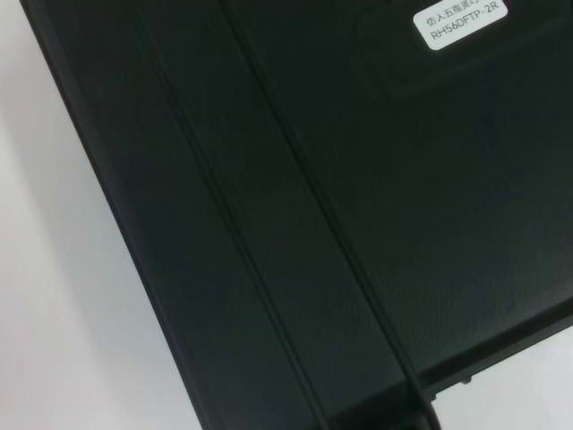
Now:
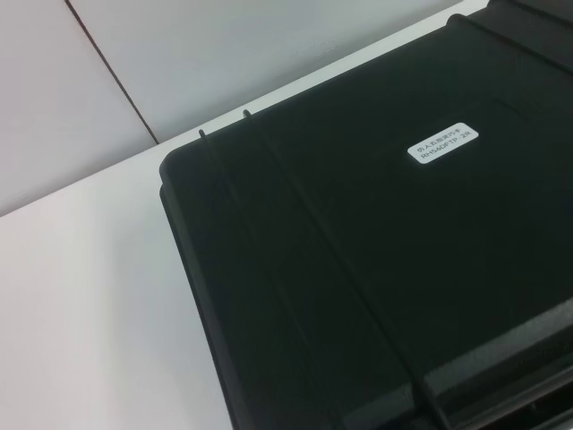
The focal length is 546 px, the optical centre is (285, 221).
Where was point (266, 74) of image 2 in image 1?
out of view
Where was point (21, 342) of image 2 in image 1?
out of view
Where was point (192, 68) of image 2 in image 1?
out of view
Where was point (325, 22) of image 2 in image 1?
out of view
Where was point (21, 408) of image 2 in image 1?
out of view
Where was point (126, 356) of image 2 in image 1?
out of view
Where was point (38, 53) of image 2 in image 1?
out of view
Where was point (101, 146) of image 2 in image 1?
out of view
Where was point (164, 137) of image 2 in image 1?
out of view
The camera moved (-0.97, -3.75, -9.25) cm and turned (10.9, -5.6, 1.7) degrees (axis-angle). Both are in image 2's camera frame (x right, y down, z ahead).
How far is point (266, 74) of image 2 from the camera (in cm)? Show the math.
Match in image 1: out of view, so can't triangulate
Estimated depth ≈ 40.7 cm
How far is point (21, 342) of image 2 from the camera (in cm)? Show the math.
Match in image 1: out of view, so can't triangulate
Estimated depth ≈ 34.5 cm
